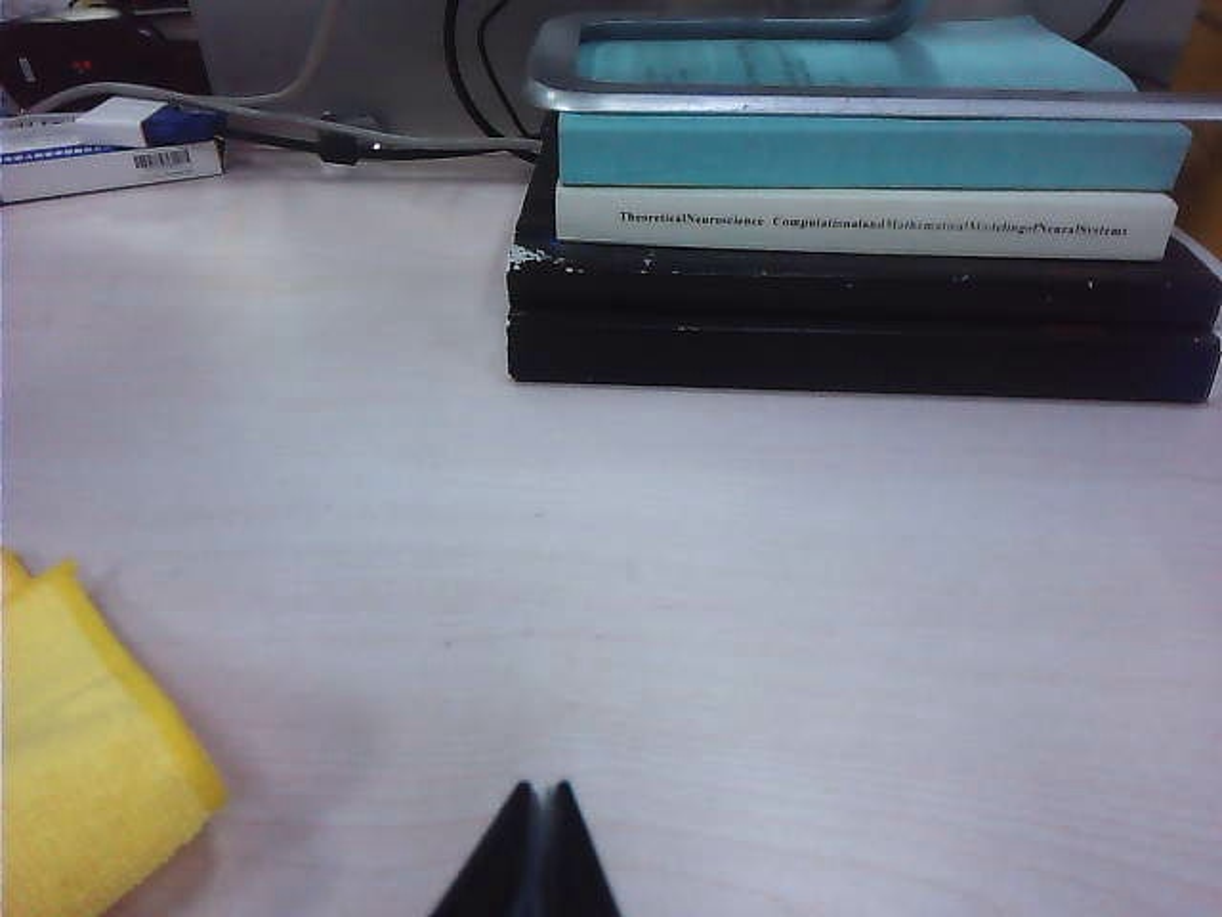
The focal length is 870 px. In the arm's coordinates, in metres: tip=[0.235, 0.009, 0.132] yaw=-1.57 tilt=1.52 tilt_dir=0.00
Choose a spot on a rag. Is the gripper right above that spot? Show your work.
Rag: at (77, 765)
Going straight down, the gripper lands: below the image
Gap right in the image ≈ -0.111 m
Gap up in the image ≈ 0.058 m
Image right, in the arm's axes = (cos(yaw), sin(yaw)) = (cos(-1.57), sin(-1.57)) = (0.001, -1.000)
Image up, in the arm's axes = (-sin(yaw), cos(yaw)) = (1.000, 0.001)
Move = gap right * image right + gap up * image up = -0.111 * (0.001, -1.000) + 0.058 * (1.000, 0.001) = (0.058, 0.111) m
Target = tip + move = (0.235, 0.009) + (0.058, 0.111) = (0.293, 0.120) m
Distance to move = sqrt(0.058^2 + 0.111^2) = 0.125 m
Lined up (within 0.02 m)? 0.125 >= 0.02, so no
